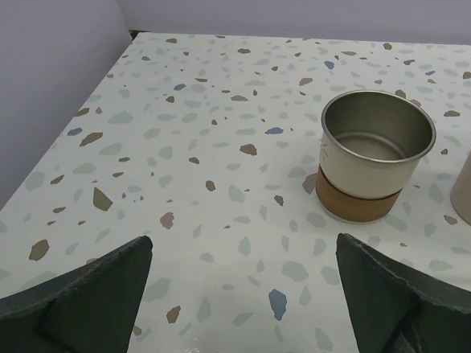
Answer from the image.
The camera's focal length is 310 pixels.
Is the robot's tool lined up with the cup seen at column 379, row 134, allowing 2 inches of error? No.
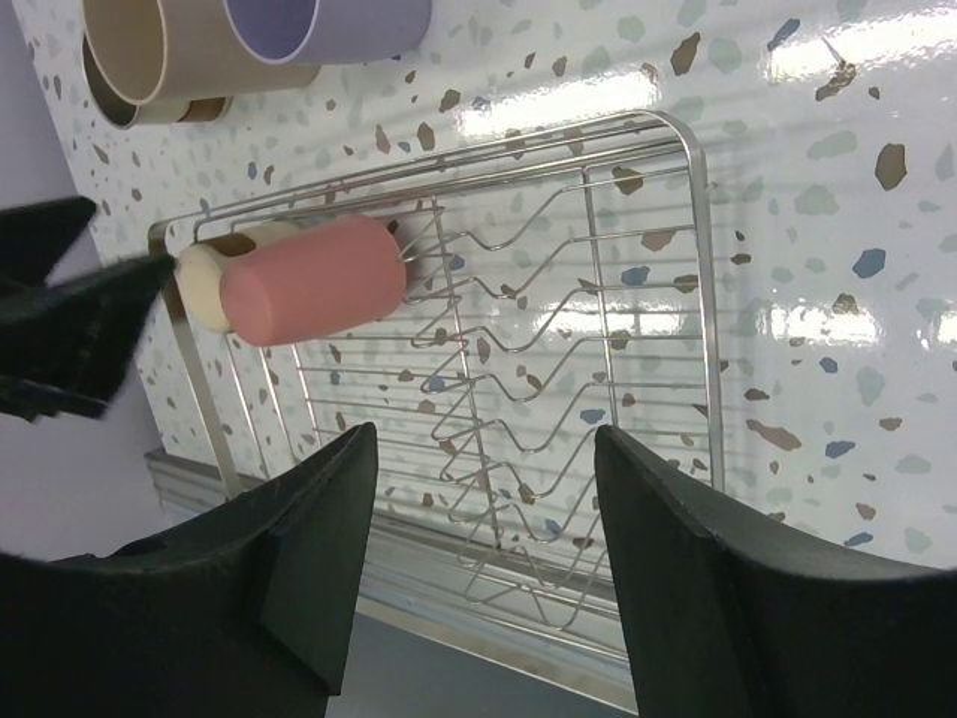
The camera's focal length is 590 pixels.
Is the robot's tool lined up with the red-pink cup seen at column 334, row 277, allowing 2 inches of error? No.
